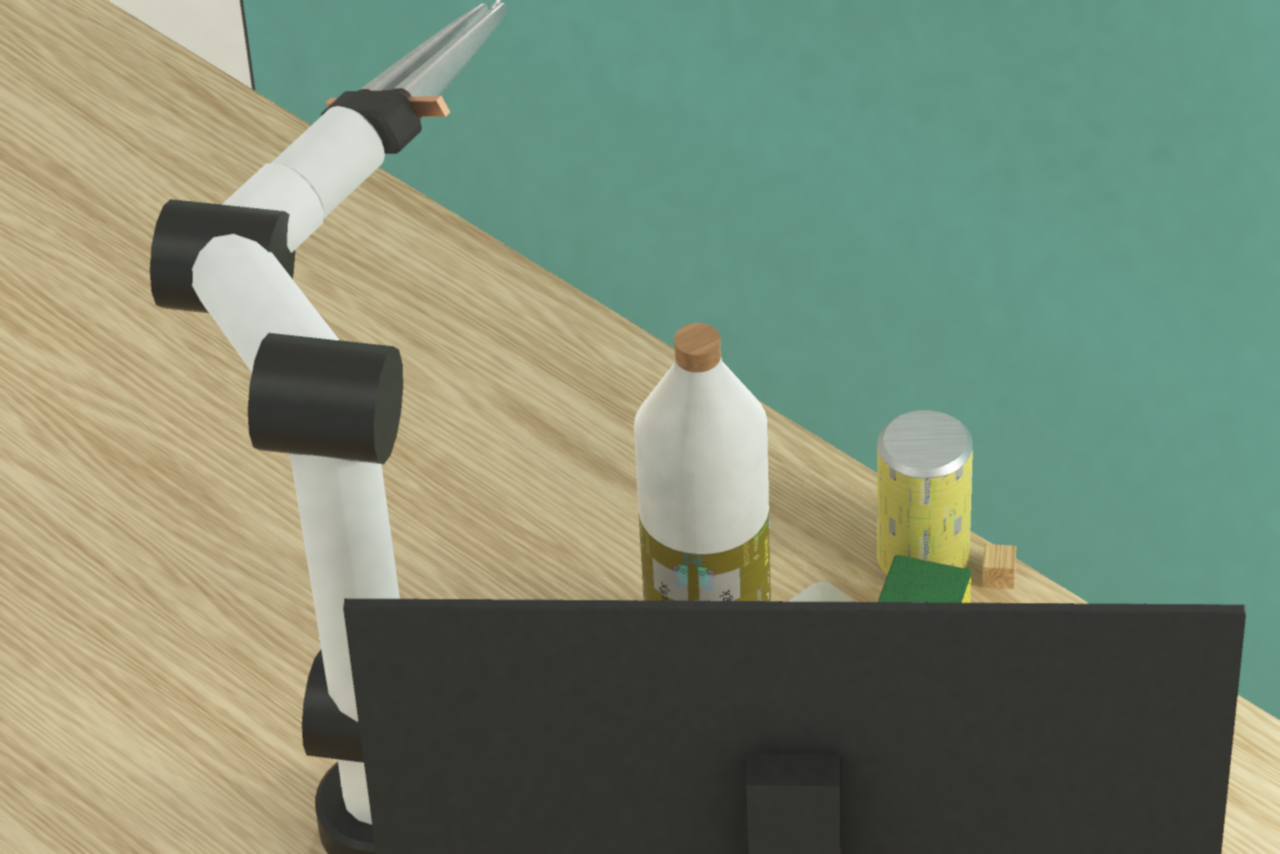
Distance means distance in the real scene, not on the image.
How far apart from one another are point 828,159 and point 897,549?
50.4cm

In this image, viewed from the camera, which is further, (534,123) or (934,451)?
(534,123)

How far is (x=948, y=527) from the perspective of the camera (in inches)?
109.71

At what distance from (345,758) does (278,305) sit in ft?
1.072

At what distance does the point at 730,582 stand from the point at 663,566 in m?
0.046

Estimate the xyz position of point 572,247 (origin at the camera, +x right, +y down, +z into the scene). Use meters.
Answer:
(-0.060, -0.160, 3.558)

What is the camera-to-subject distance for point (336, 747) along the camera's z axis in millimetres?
2589

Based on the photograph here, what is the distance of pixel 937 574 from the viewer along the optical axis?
109.70 inches

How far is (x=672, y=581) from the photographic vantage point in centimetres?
267.9

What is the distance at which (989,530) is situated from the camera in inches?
131.50

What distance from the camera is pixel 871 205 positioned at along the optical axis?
320.3 centimetres

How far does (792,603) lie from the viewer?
2.279 meters

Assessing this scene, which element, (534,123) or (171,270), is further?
(534,123)

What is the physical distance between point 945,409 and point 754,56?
0.337m

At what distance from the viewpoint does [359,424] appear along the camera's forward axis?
7.727 feet

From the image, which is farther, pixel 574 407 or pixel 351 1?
pixel 351 1

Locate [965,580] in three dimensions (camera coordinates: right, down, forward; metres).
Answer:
(0.227, 0.107, 2.781)
